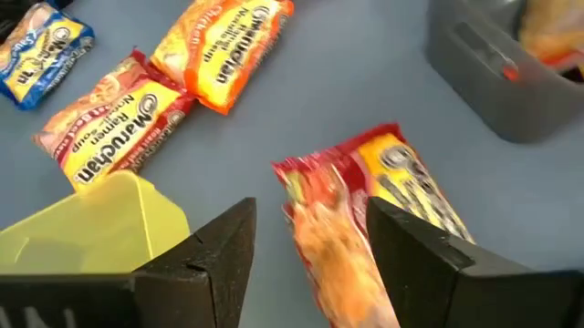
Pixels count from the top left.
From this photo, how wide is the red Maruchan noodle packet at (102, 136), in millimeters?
Maybe 122 millimeters.
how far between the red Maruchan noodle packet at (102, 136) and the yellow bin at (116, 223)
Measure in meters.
Roughly 0.077 meters.
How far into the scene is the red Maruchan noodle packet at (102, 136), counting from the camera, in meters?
I'd say 0.259 meters.
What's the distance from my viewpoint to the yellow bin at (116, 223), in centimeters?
I'd say 24.9 centimeters.
